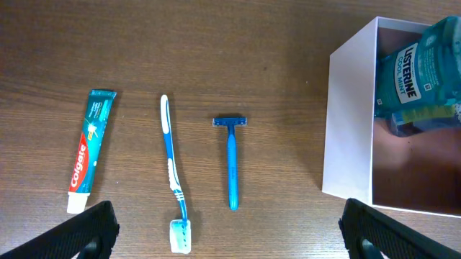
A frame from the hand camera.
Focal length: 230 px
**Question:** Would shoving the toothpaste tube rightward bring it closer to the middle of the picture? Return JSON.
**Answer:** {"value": "yes"}

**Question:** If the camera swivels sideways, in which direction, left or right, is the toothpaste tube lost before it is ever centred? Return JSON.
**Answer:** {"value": "right"}

